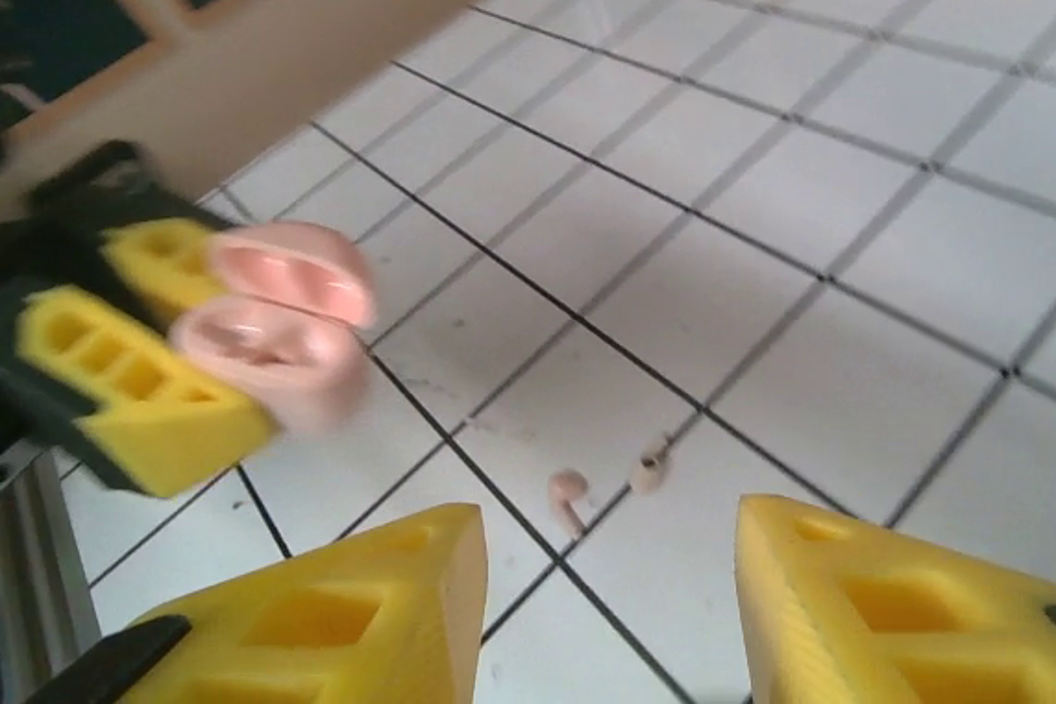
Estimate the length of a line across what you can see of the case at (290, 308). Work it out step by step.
Actual span ≈ 4.3 cm
Edge pixels: (251, 396), (326, 229)
Span in pixels = sqrt((326 - 251)^2 + (396 - 229)^2) = 183 px
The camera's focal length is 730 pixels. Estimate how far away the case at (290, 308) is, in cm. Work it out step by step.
Depth = focal length * actual span / span in pixels = 730 * 4.3 / 183 = 17.2 cm
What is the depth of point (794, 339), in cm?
37.6
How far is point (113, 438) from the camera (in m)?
0.166
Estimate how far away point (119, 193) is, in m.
0.209
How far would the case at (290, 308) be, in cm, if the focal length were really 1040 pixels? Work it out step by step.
Depth = focal length * actual span / span in pixels = 1040 * 4.3 / 183 = 24.4 cm
